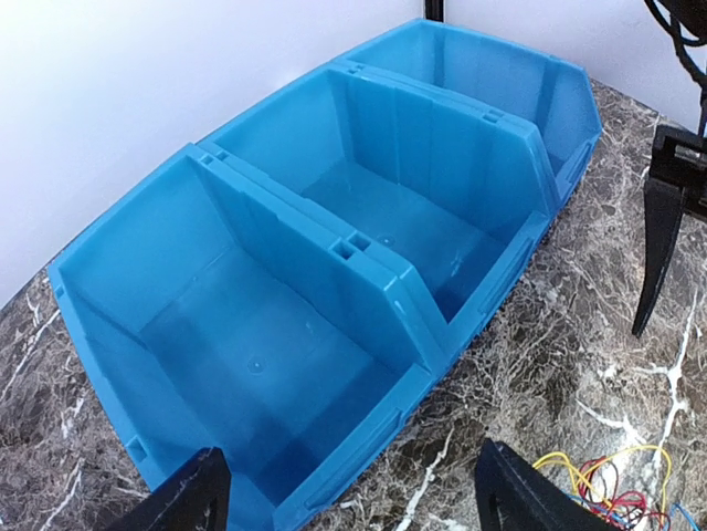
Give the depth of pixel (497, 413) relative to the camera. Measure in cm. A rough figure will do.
24
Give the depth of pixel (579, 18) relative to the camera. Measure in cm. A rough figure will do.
47
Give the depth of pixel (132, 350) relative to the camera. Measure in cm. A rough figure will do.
25
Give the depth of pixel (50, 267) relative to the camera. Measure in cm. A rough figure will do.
22
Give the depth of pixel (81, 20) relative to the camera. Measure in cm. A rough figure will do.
30
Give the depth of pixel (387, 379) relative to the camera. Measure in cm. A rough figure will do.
26
